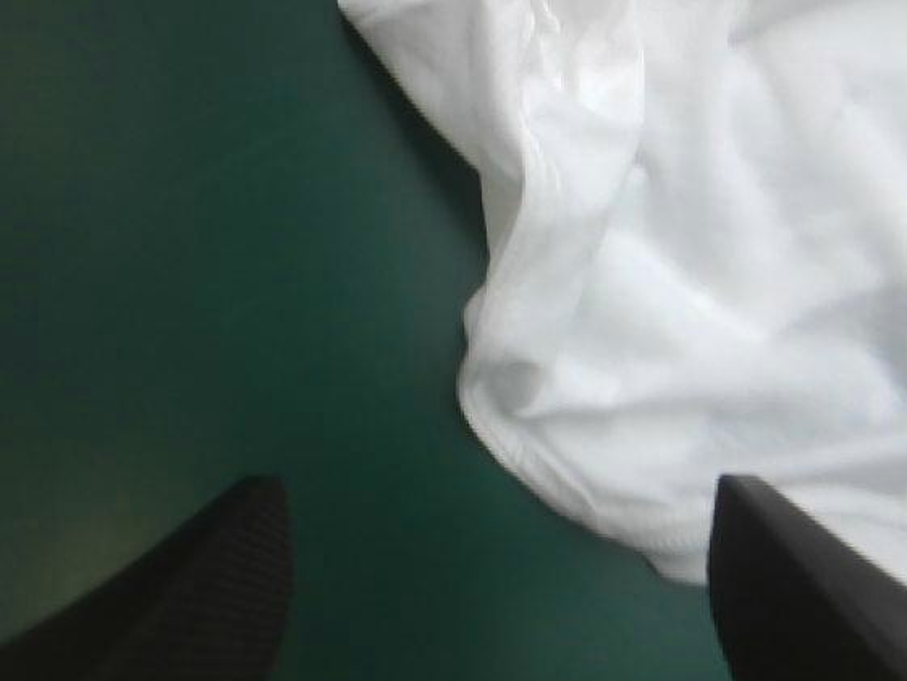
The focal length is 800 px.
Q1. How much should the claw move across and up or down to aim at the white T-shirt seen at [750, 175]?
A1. Right 2.9 inches, up 1.1 inches.

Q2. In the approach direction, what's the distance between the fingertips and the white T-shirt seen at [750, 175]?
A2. Approximately 5.1 inches.

